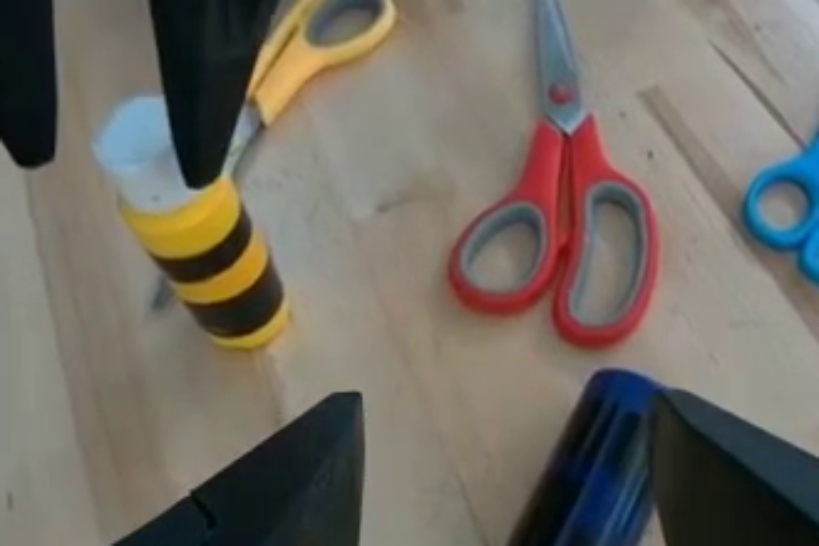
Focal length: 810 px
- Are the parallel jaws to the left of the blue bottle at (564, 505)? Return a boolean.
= true
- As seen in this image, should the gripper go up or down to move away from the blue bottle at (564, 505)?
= up
